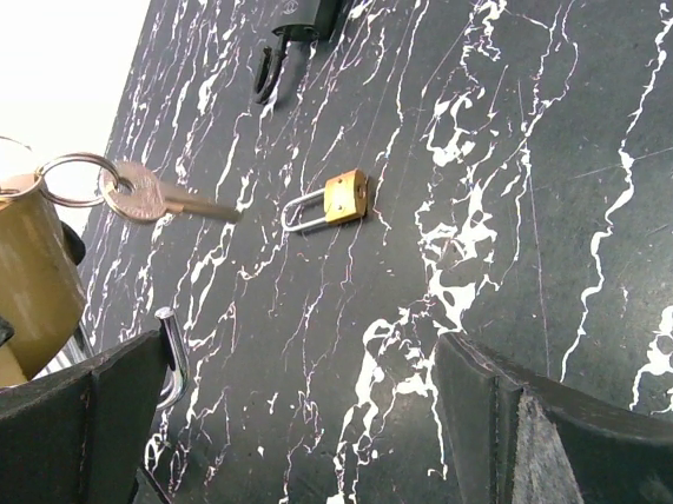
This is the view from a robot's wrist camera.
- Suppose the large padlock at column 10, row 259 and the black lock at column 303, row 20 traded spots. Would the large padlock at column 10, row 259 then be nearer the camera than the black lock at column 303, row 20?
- no
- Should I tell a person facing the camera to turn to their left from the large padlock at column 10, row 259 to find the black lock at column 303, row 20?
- yes
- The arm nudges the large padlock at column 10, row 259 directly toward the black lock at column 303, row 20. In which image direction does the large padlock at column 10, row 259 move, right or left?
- right
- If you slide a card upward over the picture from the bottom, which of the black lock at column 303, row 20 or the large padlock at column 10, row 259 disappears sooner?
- the large padlock
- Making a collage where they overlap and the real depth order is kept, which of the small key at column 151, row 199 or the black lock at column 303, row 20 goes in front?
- the small key
